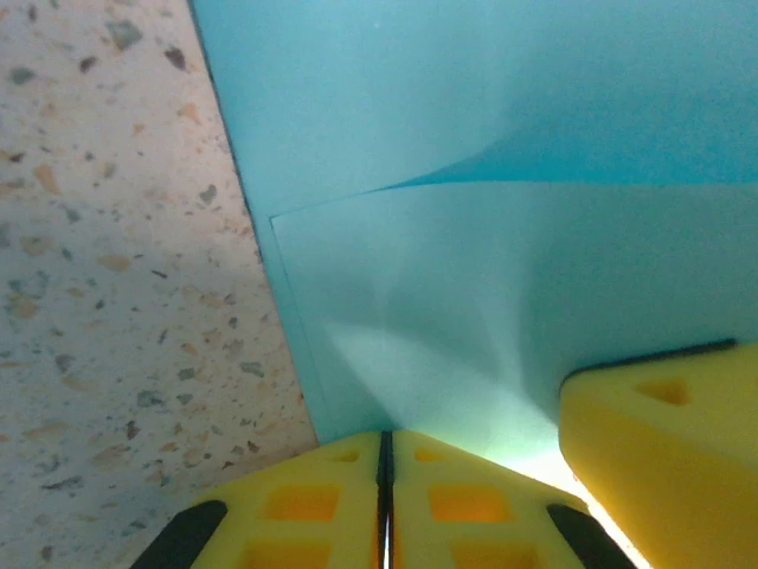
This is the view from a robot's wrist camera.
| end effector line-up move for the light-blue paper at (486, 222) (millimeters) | 16 to the right / 48 up |
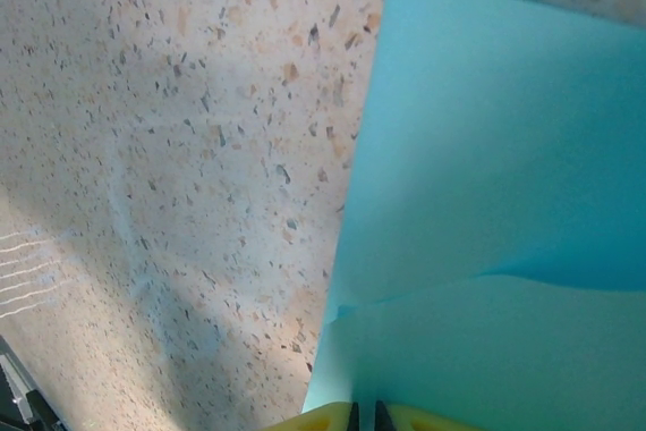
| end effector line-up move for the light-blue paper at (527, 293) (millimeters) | 21 to the right / 41 up |
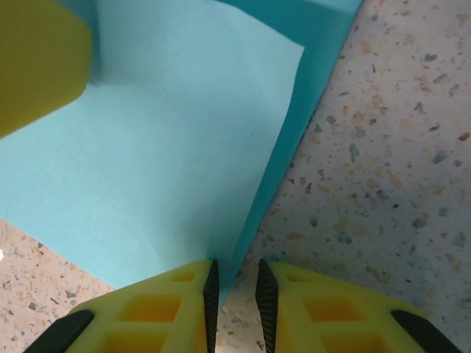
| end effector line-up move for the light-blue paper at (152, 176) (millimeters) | 26 to the left / 23 up |
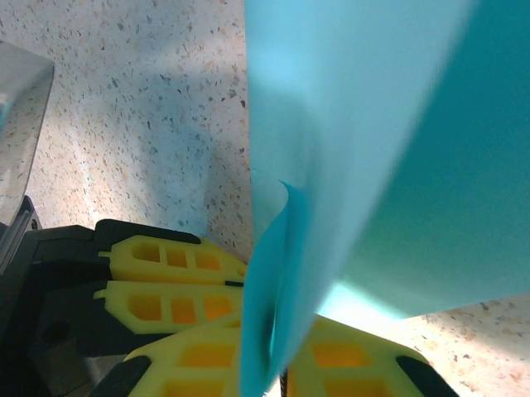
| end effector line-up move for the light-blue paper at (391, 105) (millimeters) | 28 to the right / 59 up |
